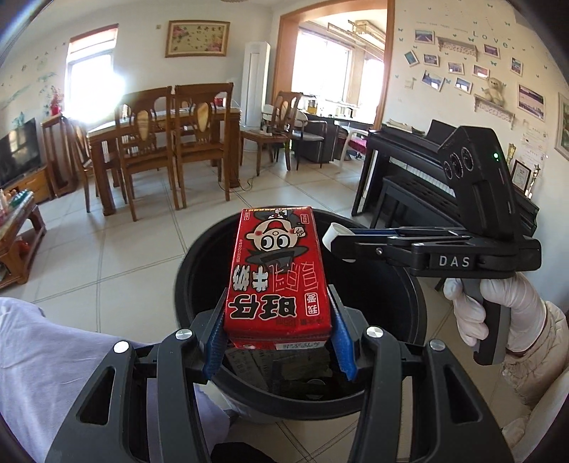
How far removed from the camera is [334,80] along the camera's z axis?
3.483m

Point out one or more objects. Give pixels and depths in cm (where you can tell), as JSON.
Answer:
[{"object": "black piano", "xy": [408, 171], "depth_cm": 145.1}, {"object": "red milk carton", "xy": [278, 273], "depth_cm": 10.7}, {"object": "cap", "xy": [328, 238]}, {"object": "lilac floral cloth", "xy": [53, 349]}, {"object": "round black trash bin", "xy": [200, 264], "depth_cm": 20.9}]

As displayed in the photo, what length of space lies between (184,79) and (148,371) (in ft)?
11.862

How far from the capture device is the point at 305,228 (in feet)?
0.413

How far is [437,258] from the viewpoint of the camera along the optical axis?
0.121 m

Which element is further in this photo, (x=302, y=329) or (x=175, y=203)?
(x=175, y=203)

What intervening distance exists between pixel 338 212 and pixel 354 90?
355.0 centimetres

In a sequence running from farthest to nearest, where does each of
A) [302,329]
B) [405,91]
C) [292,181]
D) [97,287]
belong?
1. [292,181]
2. [405,91]
3. [97,287]
4. [302,329]

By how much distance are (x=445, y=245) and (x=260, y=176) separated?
2.405 metres

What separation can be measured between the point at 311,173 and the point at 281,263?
8.847 ft

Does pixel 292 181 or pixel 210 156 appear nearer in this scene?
pixel 210 156

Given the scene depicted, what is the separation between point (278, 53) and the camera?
8.390ft

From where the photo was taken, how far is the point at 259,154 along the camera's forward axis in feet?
7.606

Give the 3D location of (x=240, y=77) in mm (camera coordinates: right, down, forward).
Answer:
(-623, -2593, 2794)

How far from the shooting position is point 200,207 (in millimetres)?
1724

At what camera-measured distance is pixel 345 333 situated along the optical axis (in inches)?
3.22

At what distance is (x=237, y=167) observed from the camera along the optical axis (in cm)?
200.3

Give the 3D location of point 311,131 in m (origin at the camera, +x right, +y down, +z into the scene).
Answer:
(0.432, -1.430, 2.671)
